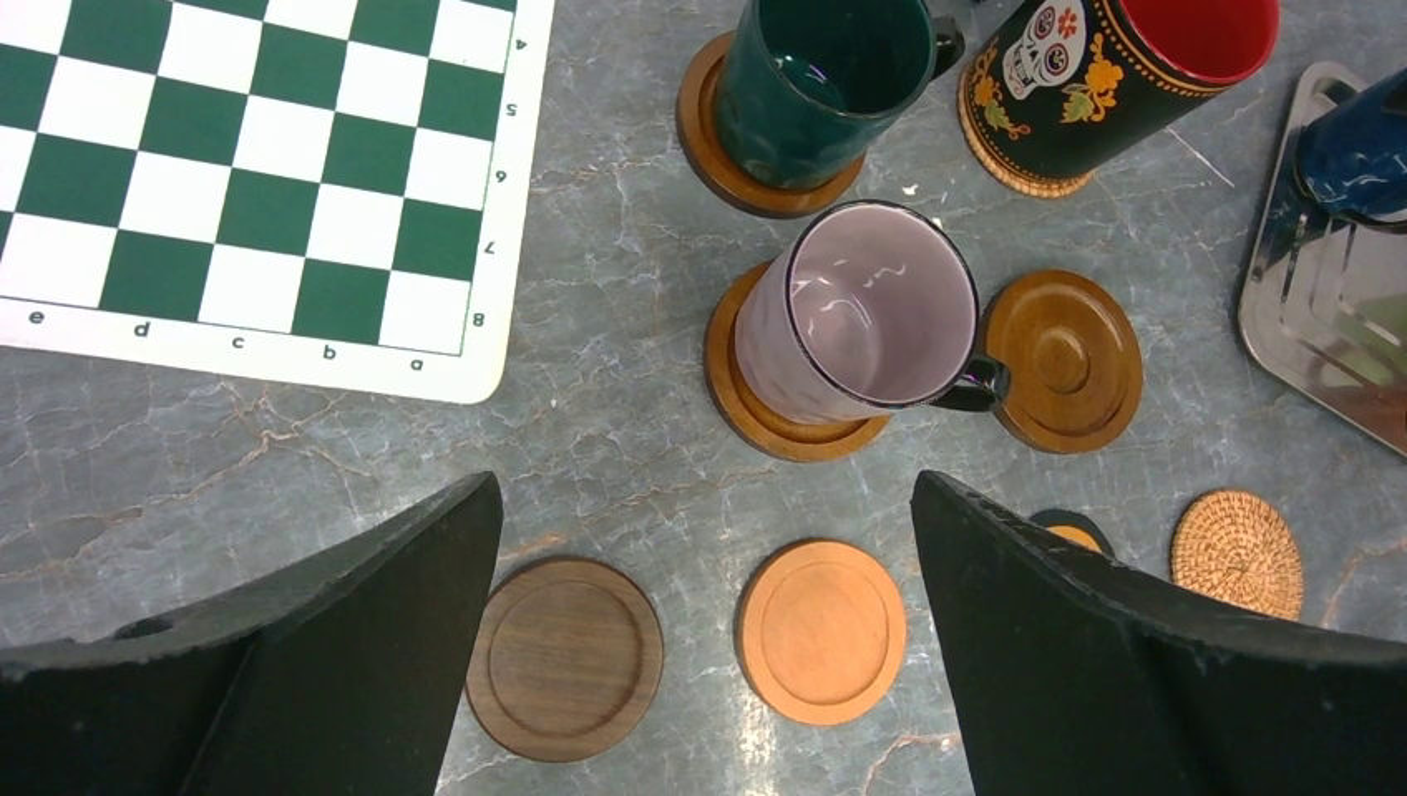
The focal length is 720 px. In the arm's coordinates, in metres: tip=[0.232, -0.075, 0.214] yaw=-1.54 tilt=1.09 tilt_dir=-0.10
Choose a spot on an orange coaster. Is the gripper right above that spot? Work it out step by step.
Orange coaster: at (823, 626)
Going straight down, the gripper lands at: (602, 520)
Error right in the image: about 0.110 m
Error up in the image: about -0.052 m
Image right, in the arm's axes = (cos(yaw), sin(yaw)) = (cos(-1.54), sin(-1.54)) = (0.031, -1.000)
Image up, in the arm's axes = (-sin(yaw), cos(yaw)) = (1.000, 0.031)
Move = error right * image right + error up * image up = 0.110 * (0.031, -1.000) + (-0.052) * (1.000, 0.031) = (-0.049, -0.112) m
Target = tip + move = (0.232, -0.075) + (-0.049, -0.112) = (0.183, -0.187) m
Length of the move = sqrt((-0.049)^2 + (-0.112)^2) = 0.122 m
Lined up (within 0.02 m)? 0.122 >= 0.02, so no
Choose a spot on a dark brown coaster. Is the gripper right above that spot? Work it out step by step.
Dark brown coaster: at (774, 203)
Going straight down, the gripper lands at: (602, 520)
Error right in the image: about 0.084 m
Error up in the image: about 0.166 m
Image right, in the arm's axes = (cos(yaw), sin(yaw)) = (cos(-1.54), sin(-1.54)) = (0.031, -1.000)
Image up, in the arm's axes = (-sin(yaw), cos(yaw)) = (1.000, 0.031)
Move = error right * image right + error up * image up = 0.084 * (0.031, -1.000) + 0.166 * (1.000, 0.031) = (0.169, -0.079) m
Target = tip + move = (0.232, -0.075) + (0.169, -0.079) = (0.401, -0.154) m
Length of the move = sqrt(0.169^2 + (-0.079)^2) = 0.187 m
Lined up (within 0.02 m)? 0.187 >= 0.02, so no
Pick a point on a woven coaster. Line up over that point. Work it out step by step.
Woven coaster: at (1238, 564)
Going straight down, the gripper lands at: (602, 520)
Error right in the image: about 0.385 m
Error up in the image: about -0.026 m
Image right, in the arm's axes = (cos(yaw), sin(yaw)) = (cos(-1.54), sin(-1.54)) = (0.031, -1.000)
Image up, in the arm's axes = (-sin(yaw), cos(yaw)) = (1.000, 0.031)
Move = error right * image right + error up * image up = 0.385 * (0.031, -1.000) + (-0.026) * (1.000, 0.031) = (-0.014, -0.386) m
Target = tip + move = (0.232, -0.075) + (-0.014, -0.386) = (0.218, -0.461) m
Length of the move = sqrt((-0.014)^2 + (-0.386)^2) = 0.386 m
Lined up already (within 0.02 m)? 0.386 >= 0.02, so no
